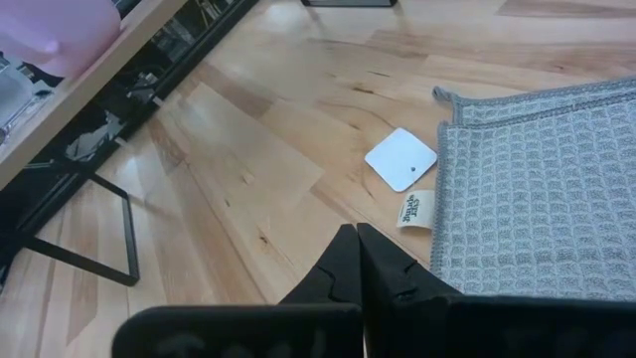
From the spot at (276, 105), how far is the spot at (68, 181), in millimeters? around 536 millimeters
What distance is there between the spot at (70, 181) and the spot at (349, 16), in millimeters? around 621 millimeters
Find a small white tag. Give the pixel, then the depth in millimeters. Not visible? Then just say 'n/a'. (399, 158), 223 millimeters
